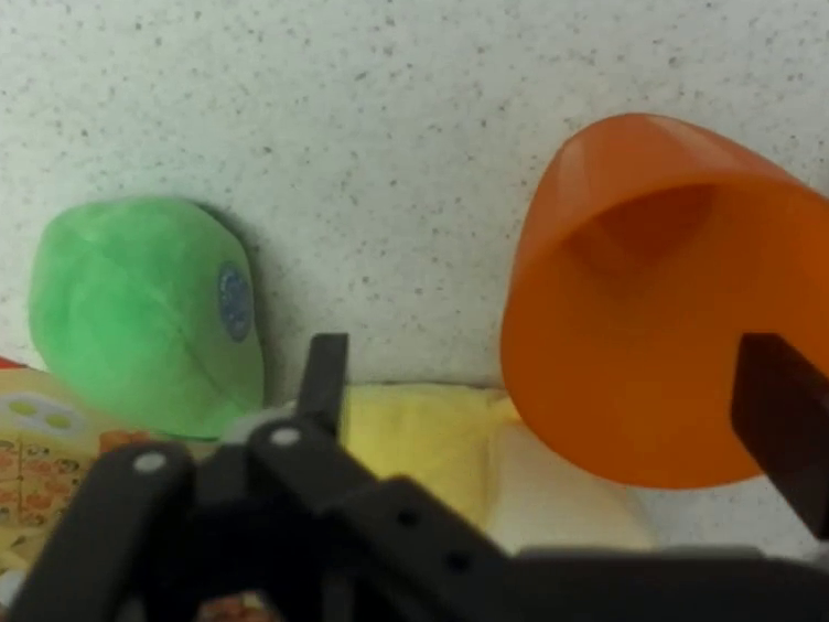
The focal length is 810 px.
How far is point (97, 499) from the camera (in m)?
0.104
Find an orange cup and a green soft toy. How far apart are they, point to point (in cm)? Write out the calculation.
Orange cup: at (685, 251), depth ~ 21.6 cm
Green soft toy: at (141, 276), depth ~ 21.0 cm
Difference in the image plane ~ 14.3 cm
Depth difference = 21.6 - 21.0 = 0.6 cm
Straight-line distance = sqrt(difference in the image plane**2 + depth difference**2) = sqrt(14.3**2 + 0.6**2) = 14.3 cm
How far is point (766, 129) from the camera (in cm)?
22.3
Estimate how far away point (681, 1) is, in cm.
20.8
